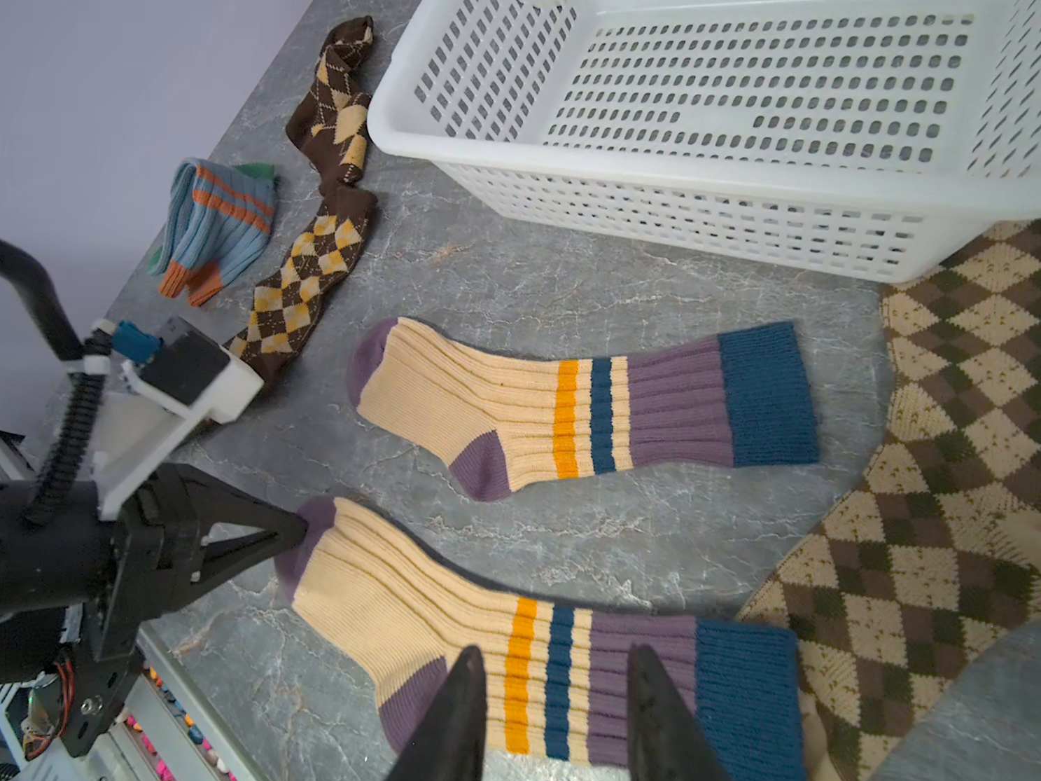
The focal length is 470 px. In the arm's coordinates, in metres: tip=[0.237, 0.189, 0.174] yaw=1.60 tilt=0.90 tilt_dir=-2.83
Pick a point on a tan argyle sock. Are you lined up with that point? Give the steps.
Tan argyle sock: at (952, 467)
Spot straight below the gripper: (661, 642)
Error right in the picture ≈ 0.135 m
Error up in the picture ≈ 0.069 m
Picture right, in the arm's axes = (cos(yaw), sin(yaw)) = (cos(1.60), sin(1.60)) = (-0.029, 1.000)
Picture up, in the arm's axes = (-sin(yaw), cos(yaw)) = (-1.000, -0.029)
Move = error right · picture right + error up · picture up = 0.135 · (-0.029, 1.000) + 0.069 · (-1.000, -0.029) = (-0.073, 0.133) m
New position = tip + move = (0.237, 0.189) + (-0.073, 0.133) = (0.164, 0.322) m
Distance to move = √((-0.073)² + 0.133²) = 0.152 m
Lined up (within 0.02 m)? 0.152 ≥ 0.02, so no
